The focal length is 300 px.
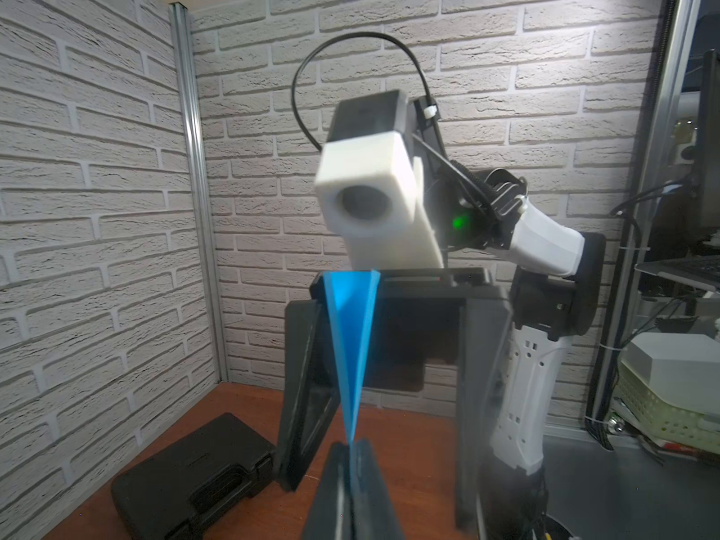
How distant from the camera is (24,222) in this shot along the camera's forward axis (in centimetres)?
48.6

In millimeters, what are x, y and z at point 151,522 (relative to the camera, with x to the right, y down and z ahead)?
(-316, 359, 440)

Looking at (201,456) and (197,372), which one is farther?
(197,372)

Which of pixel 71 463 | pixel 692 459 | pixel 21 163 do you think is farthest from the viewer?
pixel 692 459

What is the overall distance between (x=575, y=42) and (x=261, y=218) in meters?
0.775

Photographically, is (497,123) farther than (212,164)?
No

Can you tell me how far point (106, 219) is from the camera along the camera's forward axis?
0.616 meters

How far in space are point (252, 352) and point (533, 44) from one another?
98.5 cm

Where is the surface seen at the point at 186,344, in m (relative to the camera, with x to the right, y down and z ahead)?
(-0.488, 0.198, 0.833)

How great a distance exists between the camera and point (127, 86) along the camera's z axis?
651 millimetres

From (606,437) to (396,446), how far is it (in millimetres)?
492

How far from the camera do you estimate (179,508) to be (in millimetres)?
461

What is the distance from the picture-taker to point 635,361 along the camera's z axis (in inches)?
28.26

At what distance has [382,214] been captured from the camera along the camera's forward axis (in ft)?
0.403

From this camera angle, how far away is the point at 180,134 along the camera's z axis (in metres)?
0.794

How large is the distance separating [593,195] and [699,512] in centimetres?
57.3

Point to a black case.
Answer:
[192,477]

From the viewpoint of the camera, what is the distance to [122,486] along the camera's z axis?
0.496 metres
